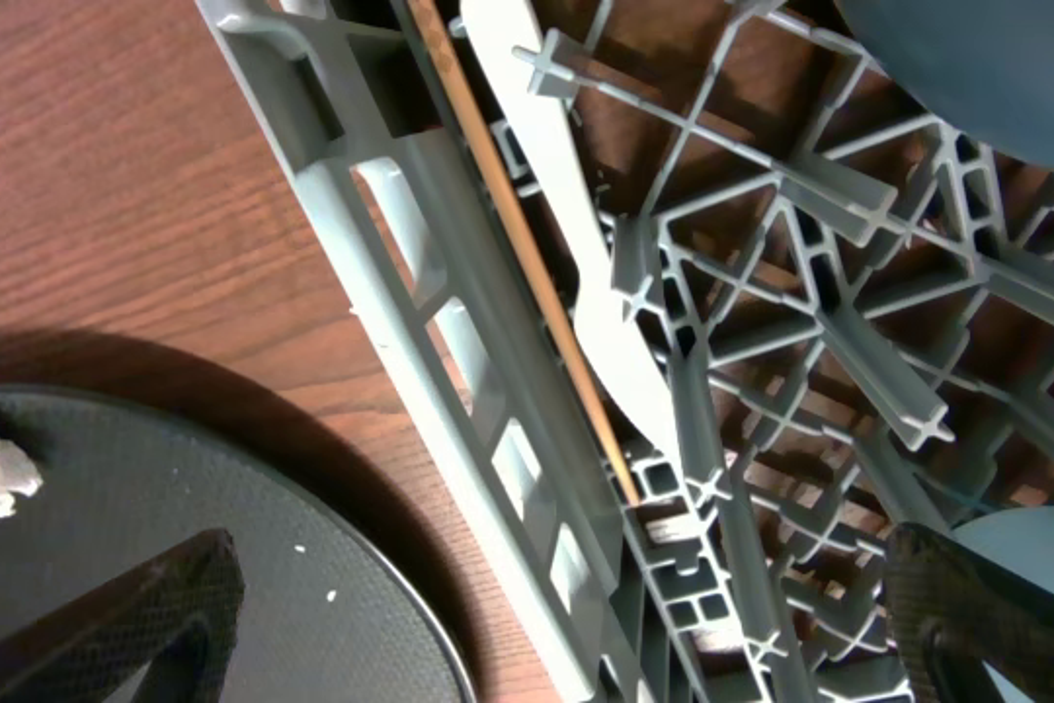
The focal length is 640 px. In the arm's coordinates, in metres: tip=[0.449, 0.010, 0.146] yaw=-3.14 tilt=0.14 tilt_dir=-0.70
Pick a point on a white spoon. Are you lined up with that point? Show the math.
White spoon: at (613, 346)
Where the gripper would land: (602, 329)
Gap right in the picture ≈ 0.004 m
Gap up in the picture ≈ -0.006 m
Picture right, in the arm's axes = (cos(yaw), sin(yaw)) = (cos(-3.14), sin(-3.14)) = (-1.000, -0.002)
Picture up, in the arm's axes = (-sin(yaw), cos(yaw)) = (0.002, -1.000)
Move = gap right × picture right + gap up × picture up = 0.004 × (-1.000, -0.002) + (-0.006) × (0.002, -1.000) = (-0.004, 0.006) m
Target = tip + move = (0.449, 0.010) + (-0.004, 0.006) = (0.445, 0.016) m
Length of the move = √((-0.004)² + 0.006²) = 0.007 m
Lined up (within 0.02 m)? 0.007 < 0.02, so yes
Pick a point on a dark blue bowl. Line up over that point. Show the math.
Dark blue bowl: at (1037, 79)
Where the gripper would land: (602, 329)
Gap right in the picture ≈ 0.086 m
Gap up in the picture ≈ 0.075 m
Picture right, in the arm's axes = (cos(yaw), sin(yaw)) = (cos(-3.14), sin(-3.14)) = (-1.000, -0.002)
Picture up, in the arm's axes = (-sin(yaw), cos(yaw)) = (0.002, -1.000)
Move = gap right × picture right + gap up × picture up = 0.086 × (-1.000, -0.002) + 0.075 × (0.002, -1.000) = (-0.086, -0.075) m
Target = tip + move = (0.449, 0.010) + (-0.086, -0.075) = (0.363, -0.065) m
Length of the move = √((-0.086)² + (-0.075)²) = 0.114 m
Lined up to begin with (within 0.02 m)? 0.114 ≥ 0.02, so no
